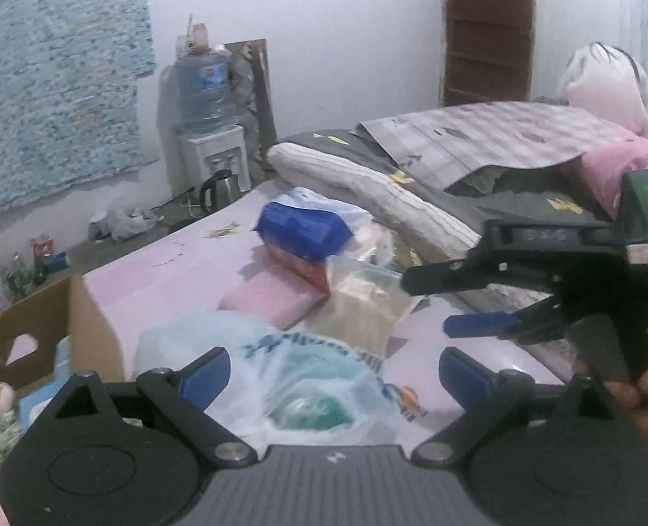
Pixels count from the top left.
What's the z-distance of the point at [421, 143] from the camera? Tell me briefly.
596 millimeters from the camera.
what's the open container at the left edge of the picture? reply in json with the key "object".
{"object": "cardboard box"}
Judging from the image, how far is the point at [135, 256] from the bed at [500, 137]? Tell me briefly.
approx 746 millimeters
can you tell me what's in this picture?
a black gripper with blue pads is in front of a pale surface holding plastic bags and packages, with a cardboard box, a bed and other household things around it.
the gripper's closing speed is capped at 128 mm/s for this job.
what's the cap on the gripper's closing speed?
it's capped at 128 mm/s.
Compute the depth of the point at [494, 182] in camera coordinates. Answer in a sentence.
It's 537 millimeters away.
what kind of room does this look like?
it looks like a bedroom or living space in a home.
